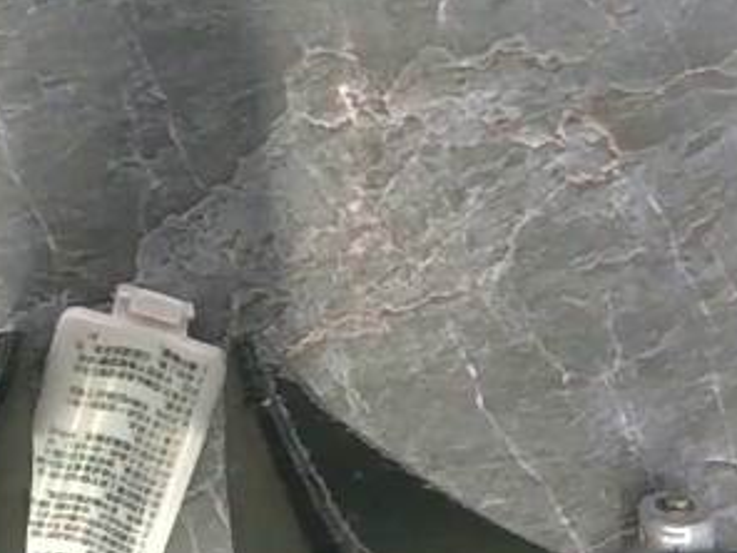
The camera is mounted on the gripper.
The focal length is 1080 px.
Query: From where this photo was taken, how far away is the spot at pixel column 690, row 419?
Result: 168 mm
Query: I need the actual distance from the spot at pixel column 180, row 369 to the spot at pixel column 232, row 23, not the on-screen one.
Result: 47 mm
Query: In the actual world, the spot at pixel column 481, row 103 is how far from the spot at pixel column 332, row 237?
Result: 27 mm
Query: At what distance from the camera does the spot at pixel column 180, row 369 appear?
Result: 146 mm
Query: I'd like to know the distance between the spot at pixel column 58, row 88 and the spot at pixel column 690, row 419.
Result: 101 mm
